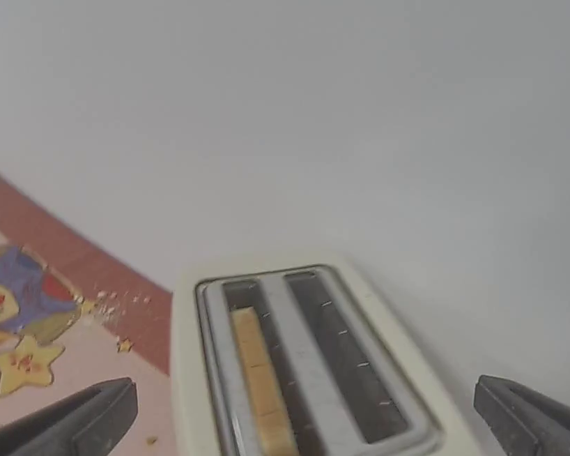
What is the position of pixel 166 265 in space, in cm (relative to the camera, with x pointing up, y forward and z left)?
(-4.7, 44.0, 14.7)

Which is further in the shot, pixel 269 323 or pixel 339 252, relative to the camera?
pixel 339 252

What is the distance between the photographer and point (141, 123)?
368 millimetres

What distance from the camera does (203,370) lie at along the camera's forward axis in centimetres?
17.9

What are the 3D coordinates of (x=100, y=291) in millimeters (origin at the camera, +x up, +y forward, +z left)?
(-85, 453, 245)

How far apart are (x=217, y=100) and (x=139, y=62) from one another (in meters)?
0.116

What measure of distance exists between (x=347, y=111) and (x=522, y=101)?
0.369 feet

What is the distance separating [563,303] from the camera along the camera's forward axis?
0.647ft

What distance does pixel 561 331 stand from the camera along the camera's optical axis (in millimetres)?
203

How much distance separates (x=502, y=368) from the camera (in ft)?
0.791

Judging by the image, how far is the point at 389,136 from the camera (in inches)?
8.90

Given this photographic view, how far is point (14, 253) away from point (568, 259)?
68.5cm

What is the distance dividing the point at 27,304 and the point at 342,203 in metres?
0.424

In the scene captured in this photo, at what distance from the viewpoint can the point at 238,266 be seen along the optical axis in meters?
0.258

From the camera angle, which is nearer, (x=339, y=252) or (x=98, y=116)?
(x=339, y=252)

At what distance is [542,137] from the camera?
173 mm

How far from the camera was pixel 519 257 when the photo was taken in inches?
8.07

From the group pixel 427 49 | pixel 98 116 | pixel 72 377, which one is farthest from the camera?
pixel 98 116

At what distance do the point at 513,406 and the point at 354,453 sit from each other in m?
0.086

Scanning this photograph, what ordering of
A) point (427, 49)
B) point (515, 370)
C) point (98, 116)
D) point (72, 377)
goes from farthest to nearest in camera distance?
point (98, 116) → point (72, 377) → point (515, 370) → point (427, 49)

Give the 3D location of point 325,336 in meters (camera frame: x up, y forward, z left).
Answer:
(-0.062, 0.202, -0.023)

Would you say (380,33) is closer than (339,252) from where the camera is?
Yes

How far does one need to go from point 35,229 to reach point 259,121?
512mm
